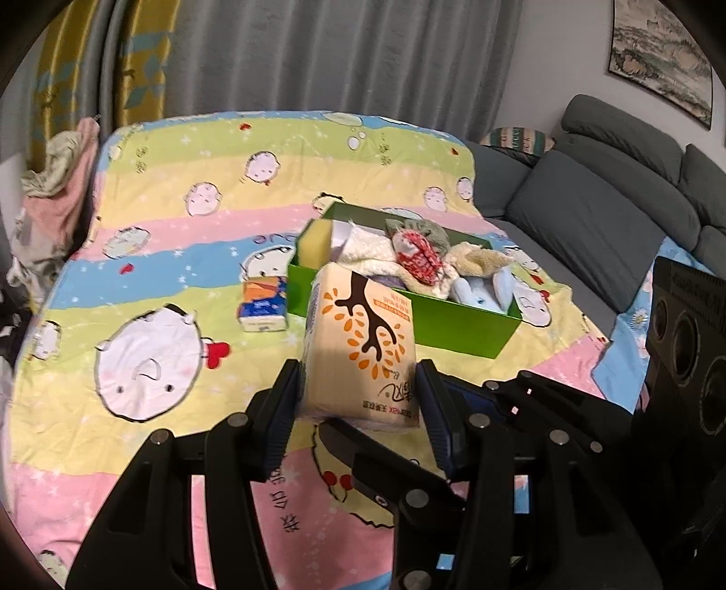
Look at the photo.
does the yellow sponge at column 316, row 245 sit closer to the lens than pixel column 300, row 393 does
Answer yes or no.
No.
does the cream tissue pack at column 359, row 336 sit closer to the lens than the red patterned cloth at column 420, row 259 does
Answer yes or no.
Yes.
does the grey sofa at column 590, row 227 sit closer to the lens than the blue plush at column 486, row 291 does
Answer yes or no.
No.
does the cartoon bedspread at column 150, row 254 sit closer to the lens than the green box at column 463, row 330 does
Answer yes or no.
No.
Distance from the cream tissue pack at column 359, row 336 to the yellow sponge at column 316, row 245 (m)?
Approximately 0.194 m.
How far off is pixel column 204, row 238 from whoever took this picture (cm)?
Approximately 41.5 cm.
